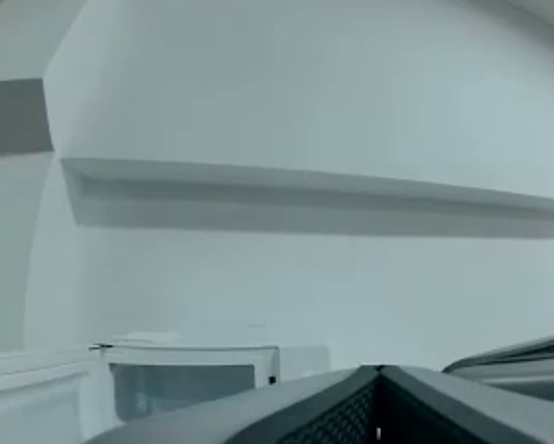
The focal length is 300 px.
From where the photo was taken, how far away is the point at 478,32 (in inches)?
49.02

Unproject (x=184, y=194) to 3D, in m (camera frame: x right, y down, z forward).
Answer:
(-0.304, -0.088, 1.016)

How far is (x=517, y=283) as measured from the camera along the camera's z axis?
978 millimetres

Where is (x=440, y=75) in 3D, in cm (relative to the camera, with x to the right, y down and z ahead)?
(67.9, -66.4, 109.0)

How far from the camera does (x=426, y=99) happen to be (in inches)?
40.67

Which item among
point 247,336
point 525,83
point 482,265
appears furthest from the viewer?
point 525,83

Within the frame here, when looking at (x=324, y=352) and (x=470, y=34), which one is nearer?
(x=324, y=352)

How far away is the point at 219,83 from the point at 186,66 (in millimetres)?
142

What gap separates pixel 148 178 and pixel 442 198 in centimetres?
105.8

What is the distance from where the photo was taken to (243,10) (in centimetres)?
108.4

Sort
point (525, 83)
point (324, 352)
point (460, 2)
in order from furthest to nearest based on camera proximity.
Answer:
point (460, 2) → point (525, 83) → point (324, 352)

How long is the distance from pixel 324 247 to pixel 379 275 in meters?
0.215

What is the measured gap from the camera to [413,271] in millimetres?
978

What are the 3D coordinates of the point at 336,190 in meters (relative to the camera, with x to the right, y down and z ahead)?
(0.204, -0.113, 1.041)

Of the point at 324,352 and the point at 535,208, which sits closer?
the point at 324,352

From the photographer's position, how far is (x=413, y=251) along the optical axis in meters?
1.001

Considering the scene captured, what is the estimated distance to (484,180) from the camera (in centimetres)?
93.9

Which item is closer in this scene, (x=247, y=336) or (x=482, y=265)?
(x=247, y=336)

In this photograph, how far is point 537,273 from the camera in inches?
39.16

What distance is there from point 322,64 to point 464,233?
879mm

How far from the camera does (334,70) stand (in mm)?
1028

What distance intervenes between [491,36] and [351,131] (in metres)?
1.286

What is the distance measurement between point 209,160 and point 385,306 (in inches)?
28.33
